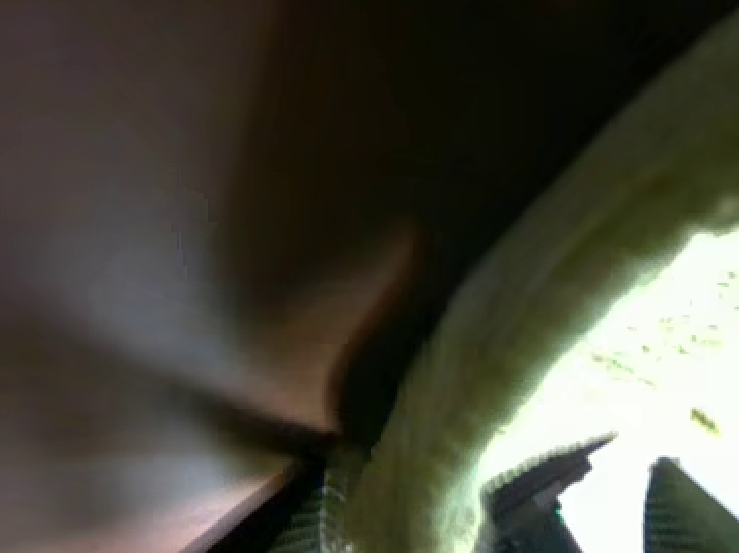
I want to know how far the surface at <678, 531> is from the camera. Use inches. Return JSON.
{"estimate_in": 2.7}

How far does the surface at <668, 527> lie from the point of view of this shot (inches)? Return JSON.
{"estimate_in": 2.9}

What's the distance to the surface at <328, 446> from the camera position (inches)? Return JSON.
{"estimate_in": 3.9}

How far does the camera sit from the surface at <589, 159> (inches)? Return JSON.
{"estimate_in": 2.4}

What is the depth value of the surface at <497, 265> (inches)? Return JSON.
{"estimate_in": 2.7}

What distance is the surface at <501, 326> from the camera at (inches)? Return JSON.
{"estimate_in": 2.7}

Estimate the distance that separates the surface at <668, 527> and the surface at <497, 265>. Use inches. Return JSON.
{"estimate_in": 1.5}

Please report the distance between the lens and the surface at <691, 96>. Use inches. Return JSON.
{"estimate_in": 2.2}

